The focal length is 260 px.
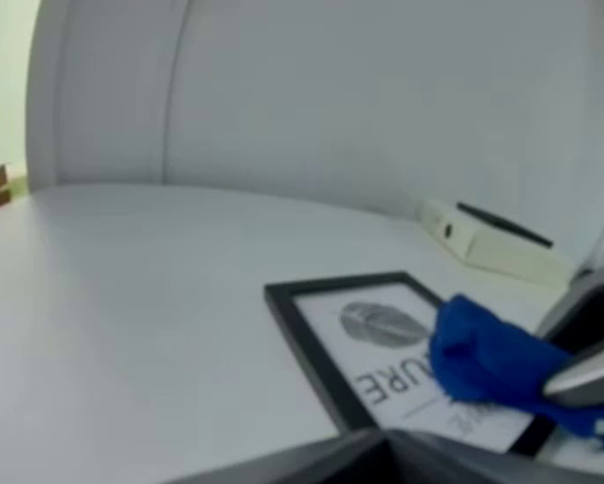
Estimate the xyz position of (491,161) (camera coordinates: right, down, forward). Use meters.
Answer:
(0.525, -0.265, 0.638)

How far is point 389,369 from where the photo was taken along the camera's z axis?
140 mm

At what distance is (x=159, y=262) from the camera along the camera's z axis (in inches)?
10.29

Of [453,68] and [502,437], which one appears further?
[453,68]

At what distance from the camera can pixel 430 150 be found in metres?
0.626

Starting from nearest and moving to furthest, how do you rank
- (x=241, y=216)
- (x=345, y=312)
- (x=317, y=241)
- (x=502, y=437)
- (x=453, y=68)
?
(x=502, y=437) → (x=345, y=312) → (x=317, y=241) → (x=241, y=216) → (x=453, y=68)

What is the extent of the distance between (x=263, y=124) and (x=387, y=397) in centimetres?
60.7

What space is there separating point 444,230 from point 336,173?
0.971 feet

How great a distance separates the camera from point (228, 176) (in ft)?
2.082

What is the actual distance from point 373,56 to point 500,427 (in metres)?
0.709

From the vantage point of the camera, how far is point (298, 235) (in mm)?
367

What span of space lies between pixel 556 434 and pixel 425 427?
0.101 metres

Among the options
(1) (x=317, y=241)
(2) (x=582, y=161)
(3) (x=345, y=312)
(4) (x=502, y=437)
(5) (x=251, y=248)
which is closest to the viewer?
(4) (x=502, y=437)

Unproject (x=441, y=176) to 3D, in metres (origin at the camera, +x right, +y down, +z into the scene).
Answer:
(0.361, -0.192, 0.648)

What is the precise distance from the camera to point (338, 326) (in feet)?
0.581

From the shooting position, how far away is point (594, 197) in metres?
0.699

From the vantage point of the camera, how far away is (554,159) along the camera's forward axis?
642 mm

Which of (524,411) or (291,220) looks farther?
(291,220)

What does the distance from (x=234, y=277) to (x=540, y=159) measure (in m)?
0.963

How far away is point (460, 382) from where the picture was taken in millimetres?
115

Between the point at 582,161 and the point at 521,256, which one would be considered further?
the point at 582,161

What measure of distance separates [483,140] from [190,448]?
2.778 feet

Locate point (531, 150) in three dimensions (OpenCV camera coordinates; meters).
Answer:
(0.688, -0.337, 0.630)
